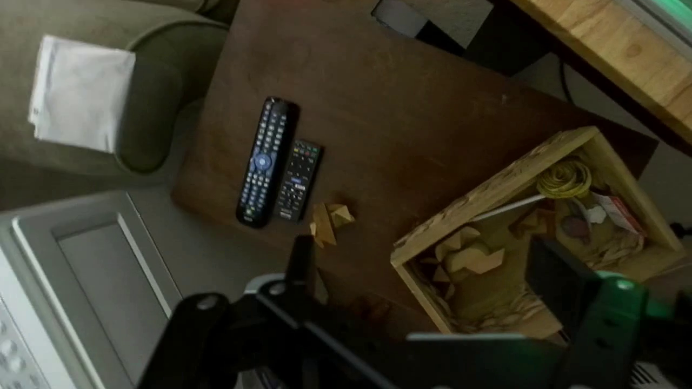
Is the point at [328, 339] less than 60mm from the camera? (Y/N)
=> N
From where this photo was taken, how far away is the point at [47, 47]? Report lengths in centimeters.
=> about 53.6cm
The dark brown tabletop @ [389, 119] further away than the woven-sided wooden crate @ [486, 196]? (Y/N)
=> Y
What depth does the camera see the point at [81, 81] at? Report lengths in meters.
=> about 0.545m
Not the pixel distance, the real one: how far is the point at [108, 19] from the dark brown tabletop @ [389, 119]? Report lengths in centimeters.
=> about 44.4cm
